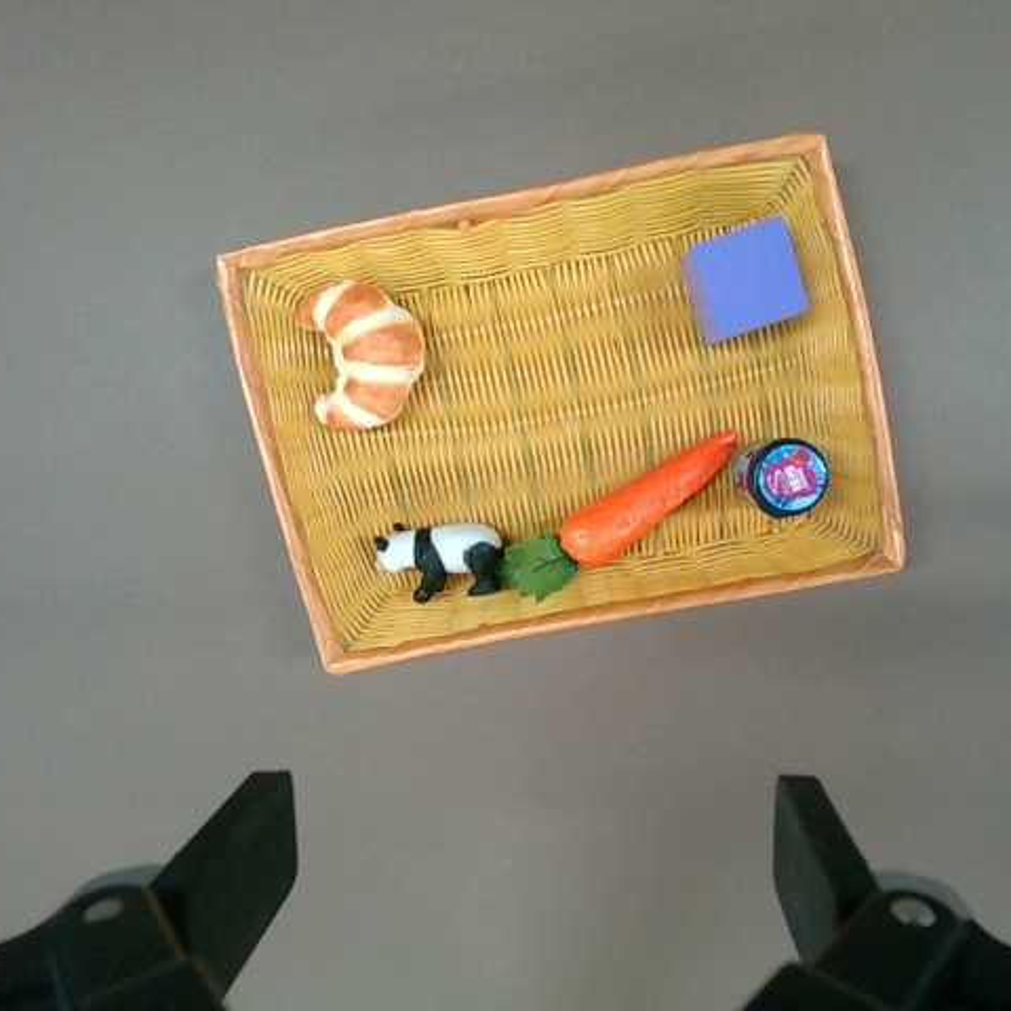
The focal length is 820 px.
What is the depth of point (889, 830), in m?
0.61
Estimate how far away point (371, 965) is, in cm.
63.1
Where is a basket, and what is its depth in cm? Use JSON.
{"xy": [571, 373], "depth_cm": 58.3}
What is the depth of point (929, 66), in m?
0.56
